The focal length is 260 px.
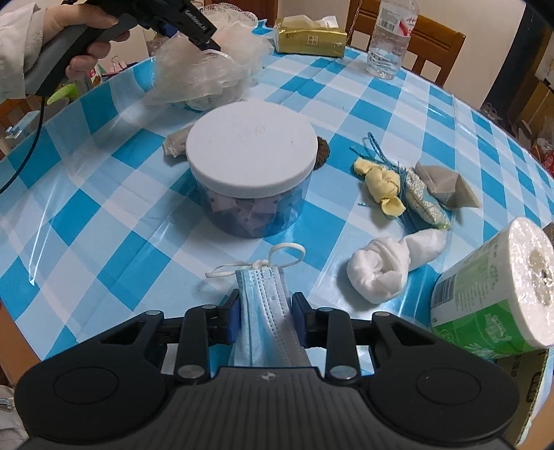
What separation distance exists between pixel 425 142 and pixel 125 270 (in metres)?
0.404

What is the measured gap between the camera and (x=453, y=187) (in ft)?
0.736

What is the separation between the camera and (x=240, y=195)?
167 mm

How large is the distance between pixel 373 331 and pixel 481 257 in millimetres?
136

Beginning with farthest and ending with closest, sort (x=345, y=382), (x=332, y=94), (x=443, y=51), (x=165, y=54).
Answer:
(x=443, y=51) → (x=332, y=94) → (x=165, y=54) → (x=345, y=382)

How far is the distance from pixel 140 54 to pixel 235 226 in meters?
0.472

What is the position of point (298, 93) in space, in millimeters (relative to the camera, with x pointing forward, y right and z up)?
(334, 44, 211)

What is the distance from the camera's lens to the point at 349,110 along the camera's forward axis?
32.0 cm

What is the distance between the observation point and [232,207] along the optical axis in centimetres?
18.5

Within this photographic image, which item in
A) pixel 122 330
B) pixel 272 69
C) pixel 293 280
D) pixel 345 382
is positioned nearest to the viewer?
pixel 345 382

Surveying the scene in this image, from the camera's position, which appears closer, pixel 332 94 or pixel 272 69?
pixel 332 94

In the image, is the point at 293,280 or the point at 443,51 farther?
the point at 443,51

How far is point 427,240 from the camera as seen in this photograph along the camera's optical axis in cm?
19.2

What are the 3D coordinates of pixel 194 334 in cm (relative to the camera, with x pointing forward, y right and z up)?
(7.5, -2.4, -3.1)

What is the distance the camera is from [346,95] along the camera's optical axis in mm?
343

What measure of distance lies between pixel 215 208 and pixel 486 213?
1.108 feet

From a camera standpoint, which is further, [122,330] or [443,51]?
[443,51]

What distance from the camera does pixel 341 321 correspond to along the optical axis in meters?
0.085

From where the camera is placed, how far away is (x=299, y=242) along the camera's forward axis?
0.222 m

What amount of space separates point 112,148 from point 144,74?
144mm

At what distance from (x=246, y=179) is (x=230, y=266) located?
7.9 centimetres

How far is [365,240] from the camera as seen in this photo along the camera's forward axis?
225 millimetres

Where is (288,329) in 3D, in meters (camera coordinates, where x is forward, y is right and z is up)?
(0.121, 0.010, -0.045)
